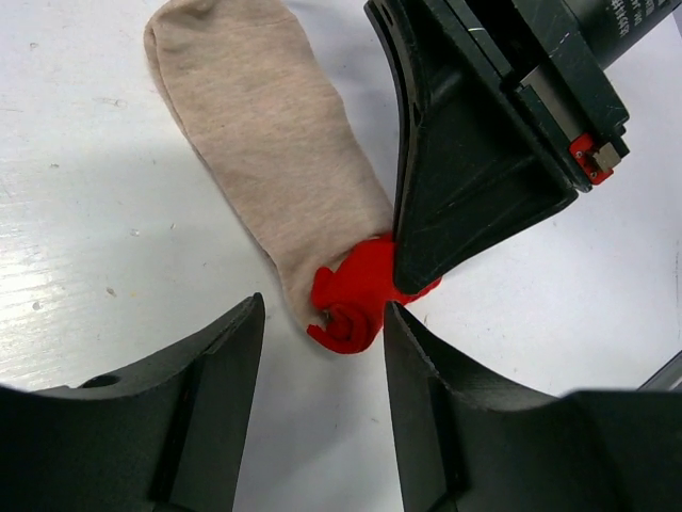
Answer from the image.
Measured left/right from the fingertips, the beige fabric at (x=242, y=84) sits 4 cm left.
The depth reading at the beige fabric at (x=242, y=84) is 20 cm.
